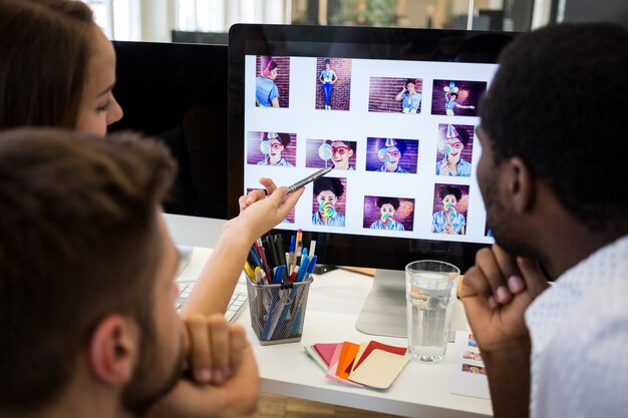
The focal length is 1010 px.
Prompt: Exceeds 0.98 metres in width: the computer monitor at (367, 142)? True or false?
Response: False.

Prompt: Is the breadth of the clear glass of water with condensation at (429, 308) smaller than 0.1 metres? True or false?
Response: True.

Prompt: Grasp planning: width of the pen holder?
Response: 0.1 metres.

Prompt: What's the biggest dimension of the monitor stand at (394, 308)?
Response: 0.2 metres.

